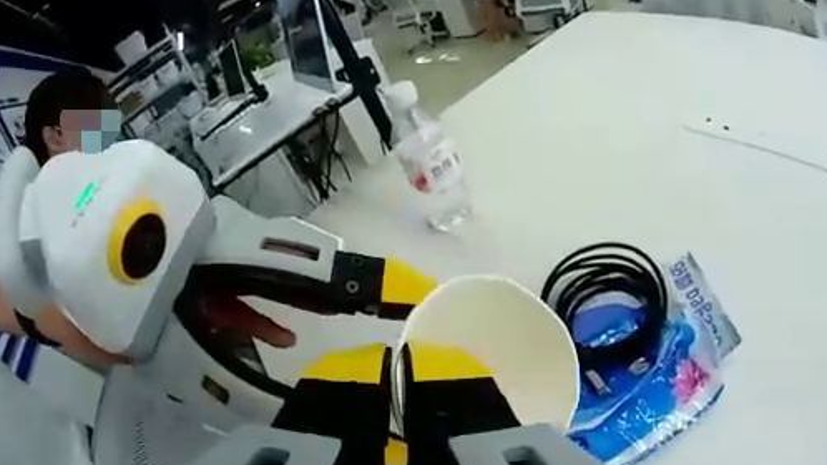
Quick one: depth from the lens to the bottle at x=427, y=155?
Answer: About 34.4 cm from the camera.
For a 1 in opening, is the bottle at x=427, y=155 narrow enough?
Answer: No.
